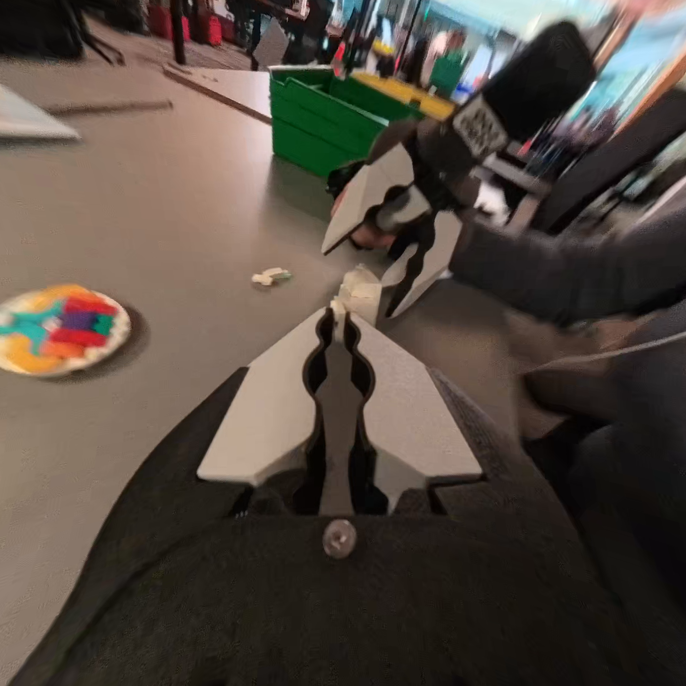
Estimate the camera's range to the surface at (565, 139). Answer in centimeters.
405
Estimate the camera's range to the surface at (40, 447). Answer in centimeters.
14
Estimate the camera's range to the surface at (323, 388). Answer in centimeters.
20
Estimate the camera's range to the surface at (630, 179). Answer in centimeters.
355
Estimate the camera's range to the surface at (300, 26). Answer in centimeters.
337
